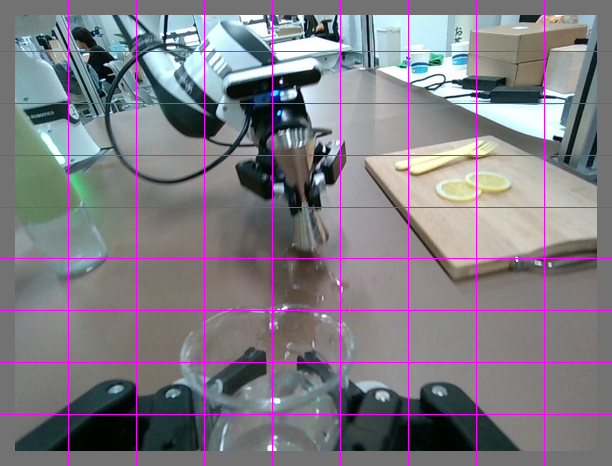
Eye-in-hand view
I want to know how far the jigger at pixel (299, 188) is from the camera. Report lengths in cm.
33.6
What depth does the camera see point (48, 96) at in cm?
82.2
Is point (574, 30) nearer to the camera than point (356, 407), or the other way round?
point (356, 407)
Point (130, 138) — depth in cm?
105.8
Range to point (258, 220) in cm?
52.4
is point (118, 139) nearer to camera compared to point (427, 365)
No.
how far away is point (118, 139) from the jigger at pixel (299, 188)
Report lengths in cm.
96.1
